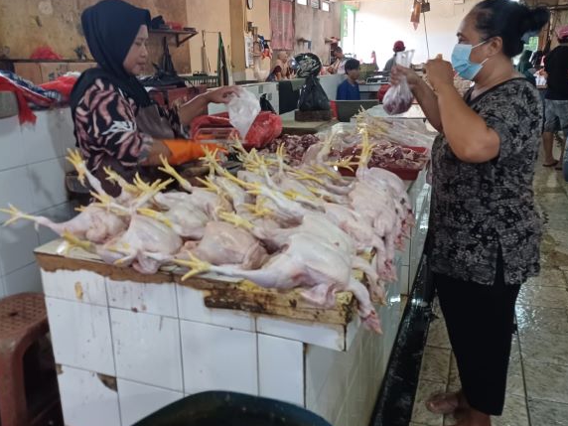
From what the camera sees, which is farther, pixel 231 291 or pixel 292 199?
pixel 292 199

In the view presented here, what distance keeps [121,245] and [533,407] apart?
240 cm

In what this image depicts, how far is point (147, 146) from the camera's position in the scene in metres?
2.11

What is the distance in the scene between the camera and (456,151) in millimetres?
1755

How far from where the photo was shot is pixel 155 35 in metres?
7.39

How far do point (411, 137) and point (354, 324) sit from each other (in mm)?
2322

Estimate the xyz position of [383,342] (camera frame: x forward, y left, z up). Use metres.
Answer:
(2.63, -0.52, -0.67)

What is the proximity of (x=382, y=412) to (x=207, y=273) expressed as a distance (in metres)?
1.70

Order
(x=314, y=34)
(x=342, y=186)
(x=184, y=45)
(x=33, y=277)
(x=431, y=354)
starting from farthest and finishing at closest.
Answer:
(x=314, y=34) > (x=184, y=45) > (x=431, y=354) > (x=33, y=277) > (x=342, y=186)

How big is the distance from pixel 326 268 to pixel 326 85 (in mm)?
7978

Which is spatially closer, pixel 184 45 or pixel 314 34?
pixel 184 45

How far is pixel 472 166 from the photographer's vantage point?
1.91 meters

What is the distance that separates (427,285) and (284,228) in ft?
9.10

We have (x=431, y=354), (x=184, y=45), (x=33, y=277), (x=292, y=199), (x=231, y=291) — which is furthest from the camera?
(x=184, y=45)

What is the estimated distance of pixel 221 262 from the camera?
131cm

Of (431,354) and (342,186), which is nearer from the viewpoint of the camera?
(342,186)

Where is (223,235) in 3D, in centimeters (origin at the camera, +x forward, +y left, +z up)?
(133, 16, -6)

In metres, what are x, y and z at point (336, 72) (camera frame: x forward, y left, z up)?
(10.43, -1.08, 2.92)

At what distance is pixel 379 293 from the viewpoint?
4.55ft

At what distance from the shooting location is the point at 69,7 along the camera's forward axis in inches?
227

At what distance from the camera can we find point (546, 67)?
7.57m

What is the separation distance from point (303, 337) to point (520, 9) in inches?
57.6

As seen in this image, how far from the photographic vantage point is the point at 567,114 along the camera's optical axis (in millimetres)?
7642
